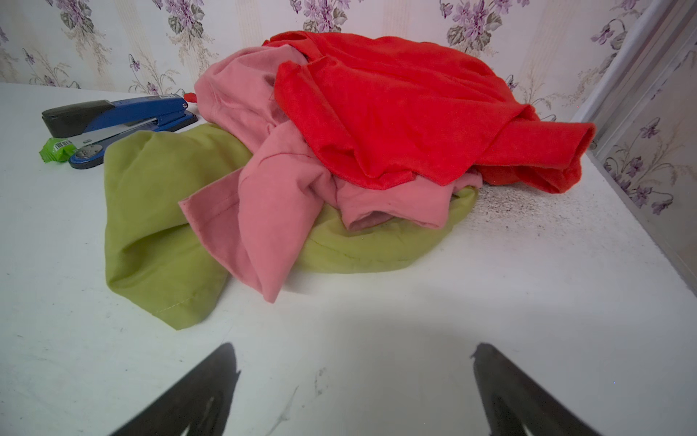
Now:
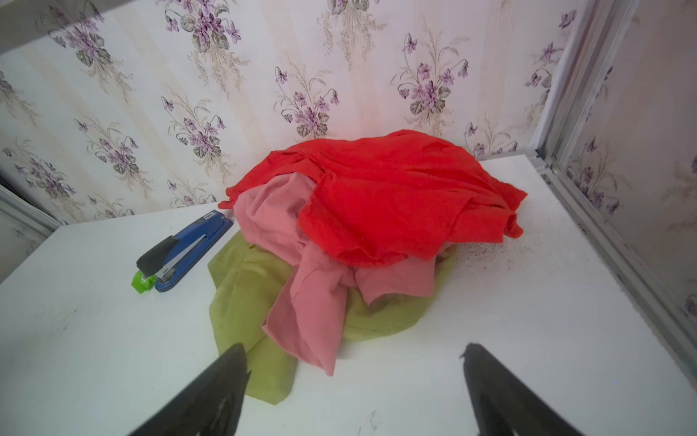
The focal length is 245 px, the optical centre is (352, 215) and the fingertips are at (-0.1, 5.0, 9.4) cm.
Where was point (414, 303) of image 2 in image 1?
[412, 237]
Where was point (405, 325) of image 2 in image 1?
[394, 263]
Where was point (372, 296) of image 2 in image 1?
[357, 212]
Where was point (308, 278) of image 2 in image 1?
[270, 159]
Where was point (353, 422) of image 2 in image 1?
[289, 378]
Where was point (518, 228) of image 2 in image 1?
[578, 169]
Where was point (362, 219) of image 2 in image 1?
[364, 121]
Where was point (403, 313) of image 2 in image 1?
[396, 246]
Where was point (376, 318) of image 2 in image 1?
[356, 242]
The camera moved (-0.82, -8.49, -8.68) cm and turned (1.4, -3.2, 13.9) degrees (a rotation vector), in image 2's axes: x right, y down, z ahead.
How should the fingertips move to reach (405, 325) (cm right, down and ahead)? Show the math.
Match in image 1: (394, 263)
Lens distortion: small, but non-square pixels can throw off triangulation
Depth by eye ≈ 26.9 cm
Right of the camera ≈ 5.8 cm
Down from the camera ≈ 11.3 cm
From the fingertips = (right, down, depth) − fingertips = (5.8, 11.3, 26.9) − (-0.1, 5.0, 9.4) = (5.9, 6.3, 17.5) cm
Between the fingers? no
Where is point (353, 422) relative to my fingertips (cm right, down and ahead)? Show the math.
Match in image 1: (289, 378)
Lens distortion: small, but non-square pixels can throw off triangulation
Depth by eye ≈ 24.6 cm
Right of the camera ≈ 0.1 cm
Down from the camera ≈ 19.5 cm
From the fingertips = (right, down, depth) − fingertips = (0.1, 19.5, 24.6) − (-0.1, 5.0, 9.4) = (0.2, 14.5, 15.2) cm
Between the fingers? no
